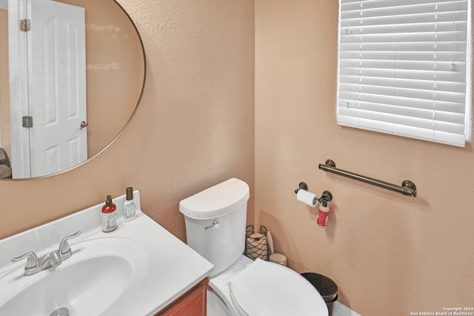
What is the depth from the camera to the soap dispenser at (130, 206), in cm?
136.7
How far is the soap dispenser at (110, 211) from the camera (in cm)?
127.8
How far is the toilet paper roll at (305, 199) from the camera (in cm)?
172.7
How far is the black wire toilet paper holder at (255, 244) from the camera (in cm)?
200.0
